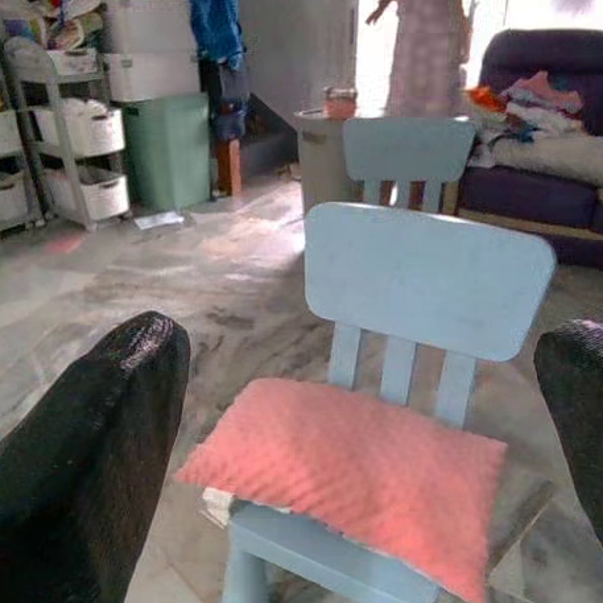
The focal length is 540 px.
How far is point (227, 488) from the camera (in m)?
0.714
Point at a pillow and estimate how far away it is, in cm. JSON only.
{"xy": [401, 482], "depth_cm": 67.9}
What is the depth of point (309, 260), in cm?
84.2
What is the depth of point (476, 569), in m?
0.615
